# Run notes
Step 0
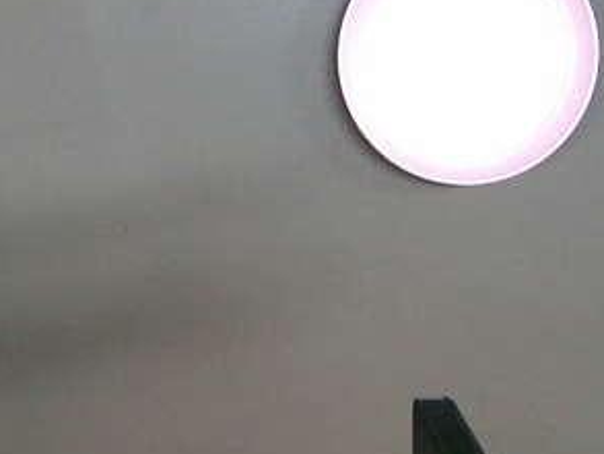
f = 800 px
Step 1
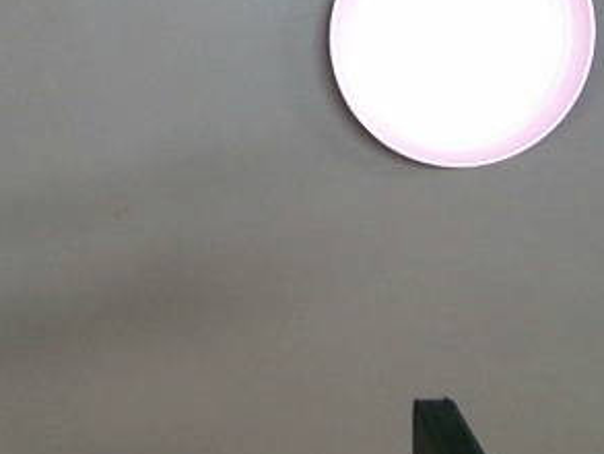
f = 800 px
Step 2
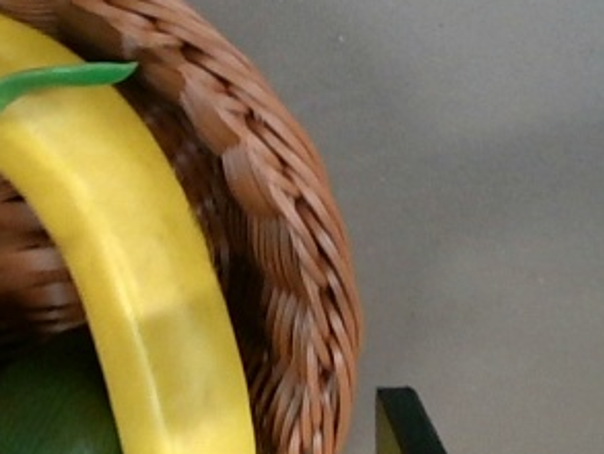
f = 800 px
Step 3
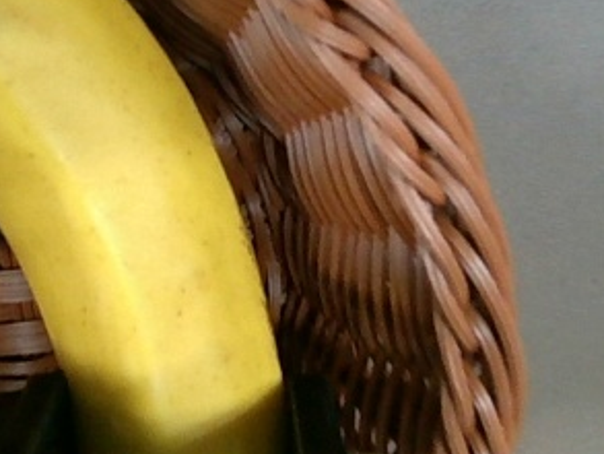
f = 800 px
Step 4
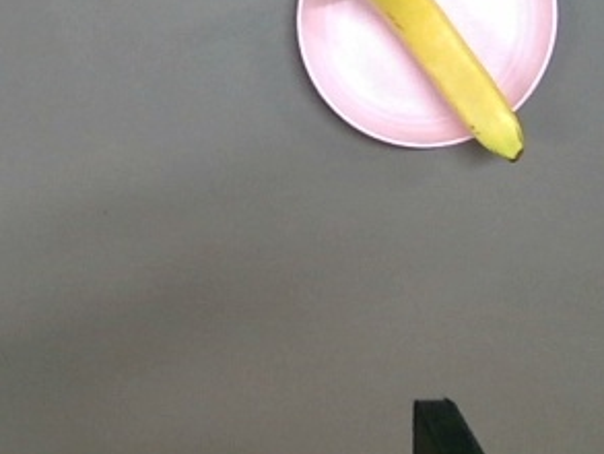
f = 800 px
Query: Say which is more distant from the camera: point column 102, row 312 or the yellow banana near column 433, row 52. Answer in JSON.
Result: {"estimate": "point column 102, row 312"}
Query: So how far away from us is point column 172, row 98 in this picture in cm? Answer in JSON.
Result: {"estimate_cm": 63.0}
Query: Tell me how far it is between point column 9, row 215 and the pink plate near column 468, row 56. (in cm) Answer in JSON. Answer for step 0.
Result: {"estimate_cm": 38.5}
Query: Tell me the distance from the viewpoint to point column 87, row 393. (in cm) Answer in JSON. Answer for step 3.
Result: {"estimate_cm": 14.0}
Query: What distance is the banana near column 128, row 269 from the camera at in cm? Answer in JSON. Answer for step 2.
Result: {"estimate_cm": 22.0}
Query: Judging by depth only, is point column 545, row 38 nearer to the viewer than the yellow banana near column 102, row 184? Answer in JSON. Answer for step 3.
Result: {"estimate": false}
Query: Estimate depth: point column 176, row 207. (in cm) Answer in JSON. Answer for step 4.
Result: {"estimate_cm": 65.1}
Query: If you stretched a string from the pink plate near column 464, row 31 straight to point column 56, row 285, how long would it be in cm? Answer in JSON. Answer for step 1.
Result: {"estimate_cm": 37.7}
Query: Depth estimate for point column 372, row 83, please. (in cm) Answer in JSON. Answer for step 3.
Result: {"estimate_cm": 12.6}
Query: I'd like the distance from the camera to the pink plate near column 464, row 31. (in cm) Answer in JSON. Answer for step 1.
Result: {"estimate_cm": 60.2}
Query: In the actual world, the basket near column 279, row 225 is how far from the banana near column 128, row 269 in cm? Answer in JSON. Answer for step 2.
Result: {"estimate_cm": 4.3}
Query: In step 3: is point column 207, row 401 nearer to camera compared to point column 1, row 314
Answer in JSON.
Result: {"estimate": true}
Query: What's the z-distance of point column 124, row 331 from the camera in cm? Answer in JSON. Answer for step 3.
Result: {"estimate_cm": 13.2}
